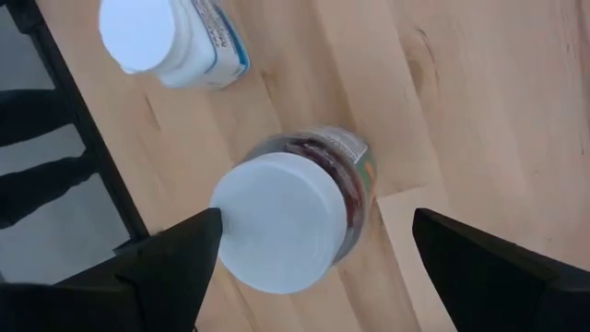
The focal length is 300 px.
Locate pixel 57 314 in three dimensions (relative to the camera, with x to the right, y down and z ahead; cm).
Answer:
(-3.3, 2.0, 4.1)

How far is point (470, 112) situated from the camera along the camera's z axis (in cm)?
18.8

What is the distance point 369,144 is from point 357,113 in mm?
22

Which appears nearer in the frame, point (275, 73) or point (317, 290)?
point (275, 73)

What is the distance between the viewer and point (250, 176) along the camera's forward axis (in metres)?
0.10

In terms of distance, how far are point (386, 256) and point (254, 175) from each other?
0.16m

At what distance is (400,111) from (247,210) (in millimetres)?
137

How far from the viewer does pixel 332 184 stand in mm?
105

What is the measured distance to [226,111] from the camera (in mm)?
221

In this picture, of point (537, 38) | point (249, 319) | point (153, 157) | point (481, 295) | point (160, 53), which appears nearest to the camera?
point (481, 295)

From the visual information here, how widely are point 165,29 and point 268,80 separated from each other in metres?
0.09

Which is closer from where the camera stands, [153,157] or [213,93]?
[213,93]

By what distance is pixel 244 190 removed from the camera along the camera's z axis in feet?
0.34

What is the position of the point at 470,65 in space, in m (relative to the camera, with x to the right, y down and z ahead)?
(0.108, -0.063, 0.182)

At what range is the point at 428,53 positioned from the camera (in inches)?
7.27

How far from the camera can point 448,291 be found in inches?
3.45

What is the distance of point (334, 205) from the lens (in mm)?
100

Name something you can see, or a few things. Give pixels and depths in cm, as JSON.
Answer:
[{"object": "white-capped jar", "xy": [290, 217], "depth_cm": 10.0}]
